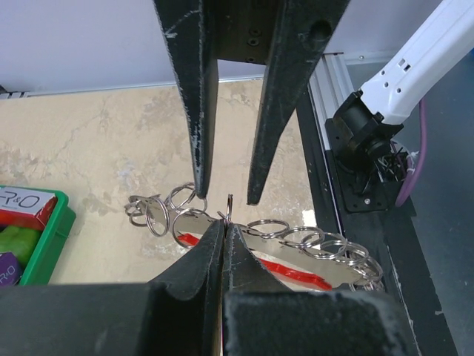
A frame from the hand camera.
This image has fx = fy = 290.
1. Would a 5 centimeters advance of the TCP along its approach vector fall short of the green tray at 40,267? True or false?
True.
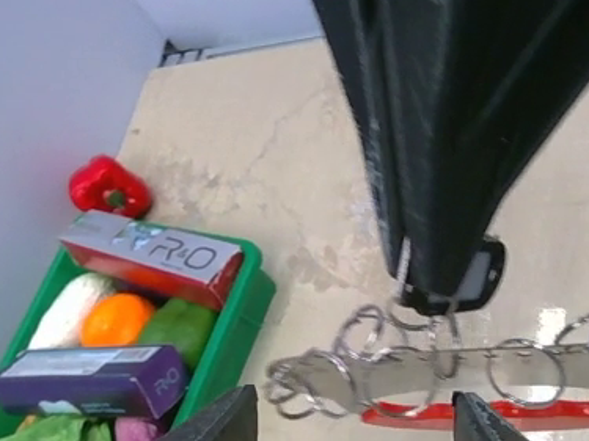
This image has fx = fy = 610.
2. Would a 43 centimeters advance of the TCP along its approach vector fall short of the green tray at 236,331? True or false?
False.
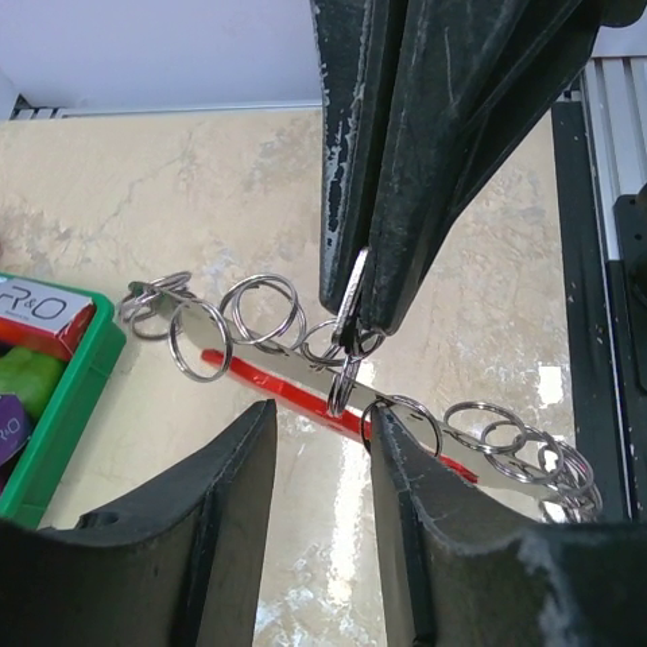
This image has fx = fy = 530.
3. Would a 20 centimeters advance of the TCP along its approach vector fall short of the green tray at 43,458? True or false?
False.
